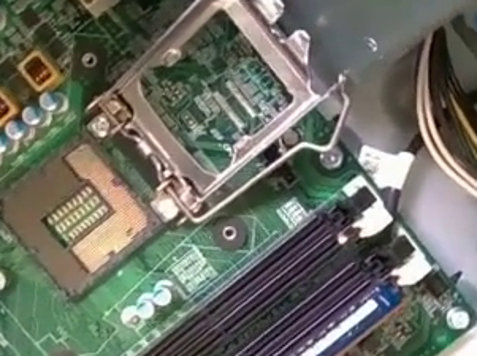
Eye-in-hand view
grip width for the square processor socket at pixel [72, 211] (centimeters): 4
